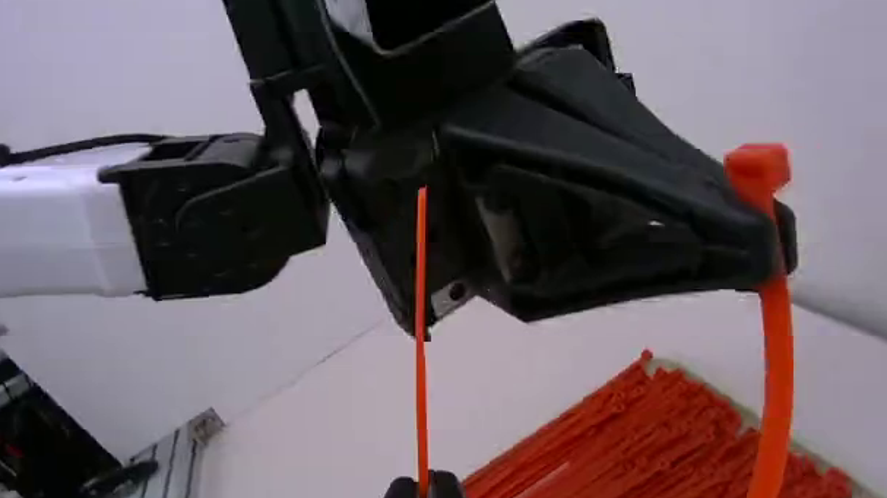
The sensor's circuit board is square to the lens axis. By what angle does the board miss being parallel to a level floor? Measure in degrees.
68 degrees
